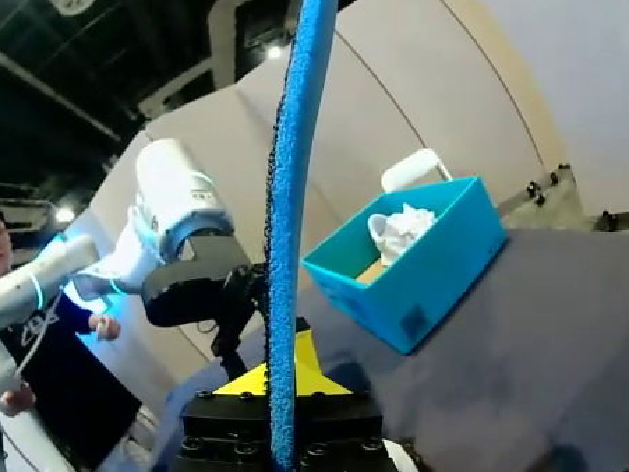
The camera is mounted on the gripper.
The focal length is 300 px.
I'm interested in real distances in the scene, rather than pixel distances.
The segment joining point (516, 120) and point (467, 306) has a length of 200 cm.
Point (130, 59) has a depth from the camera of 345 cm.
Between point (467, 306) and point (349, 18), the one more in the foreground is point (467, 306).
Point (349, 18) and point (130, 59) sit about 392 cm from each other.
